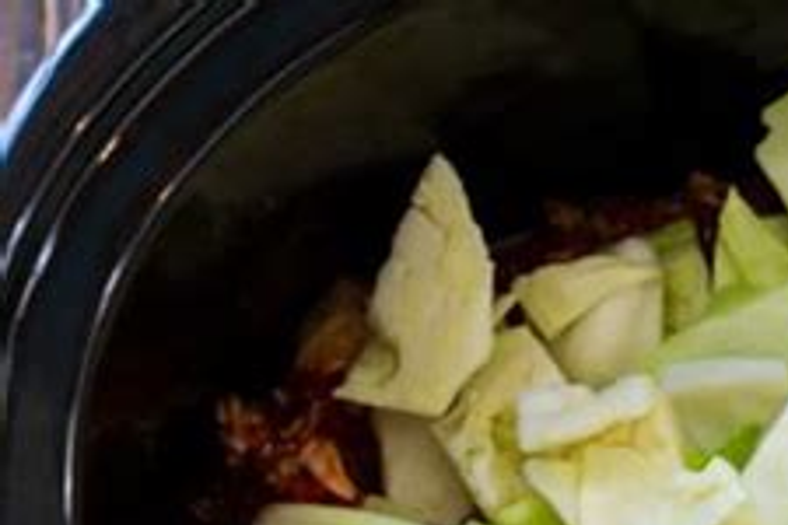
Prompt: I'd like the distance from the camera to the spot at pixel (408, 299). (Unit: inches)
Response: 29.3 inches

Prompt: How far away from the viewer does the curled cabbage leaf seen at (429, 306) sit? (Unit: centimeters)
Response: 74.3 centimeters

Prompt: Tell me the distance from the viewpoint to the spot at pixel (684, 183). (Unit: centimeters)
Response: 78.5 centimeters

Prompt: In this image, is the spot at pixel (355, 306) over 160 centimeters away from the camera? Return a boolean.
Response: False

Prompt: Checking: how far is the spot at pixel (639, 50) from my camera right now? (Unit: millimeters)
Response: 750 millimeters

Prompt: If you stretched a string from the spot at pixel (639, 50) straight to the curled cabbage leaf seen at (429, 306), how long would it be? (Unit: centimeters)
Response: 6.2 centimeters

